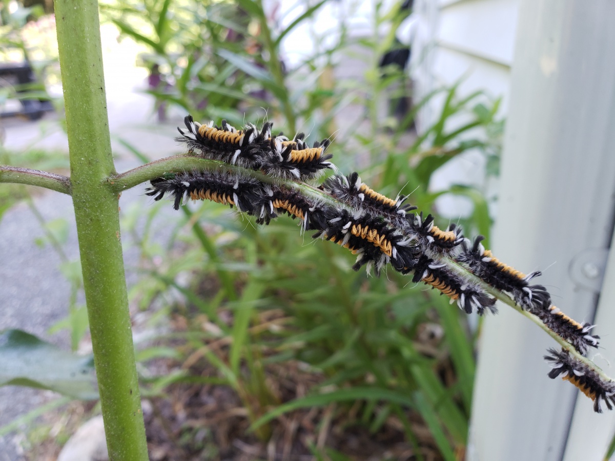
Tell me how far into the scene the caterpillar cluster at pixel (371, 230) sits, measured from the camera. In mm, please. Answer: About 130 millimetres
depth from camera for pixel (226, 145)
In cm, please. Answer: About 12.8 centimetres
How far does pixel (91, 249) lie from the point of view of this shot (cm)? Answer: About 13.3 centimetres
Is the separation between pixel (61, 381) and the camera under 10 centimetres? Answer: No
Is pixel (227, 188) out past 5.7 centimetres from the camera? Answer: Yes
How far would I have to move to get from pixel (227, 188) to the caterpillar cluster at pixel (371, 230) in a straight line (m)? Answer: About 0.036 metres
